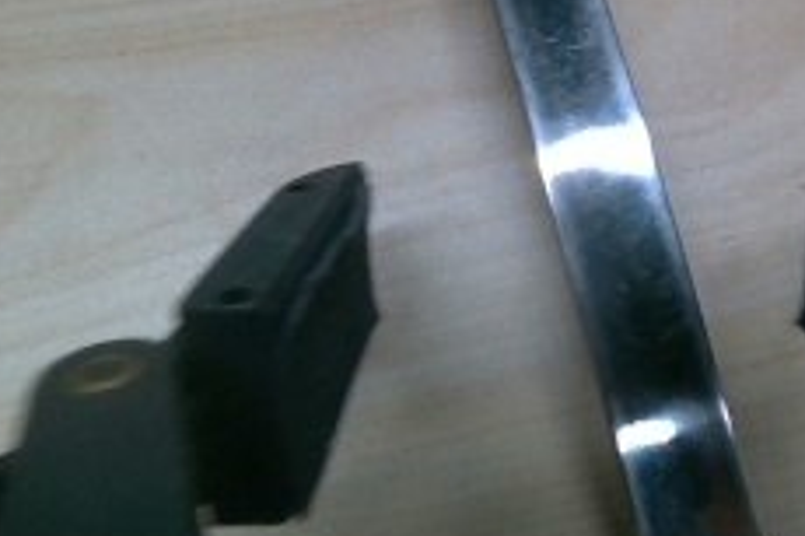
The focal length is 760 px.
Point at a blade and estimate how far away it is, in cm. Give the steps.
Position in the image: (596, 166)
Endpoints: (546, 186), (649, 153)
Size in the image = sqrt((649 - 546)^2 + (186 - 153)^2) = 108 px
Physical size ≈ 1.7 cm
Depth = focal length * physical size / size in the image = 760 * 1.7 / 108 = 12.0 cm
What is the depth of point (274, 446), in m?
0.07
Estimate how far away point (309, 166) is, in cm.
12.5
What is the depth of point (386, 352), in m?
0.12
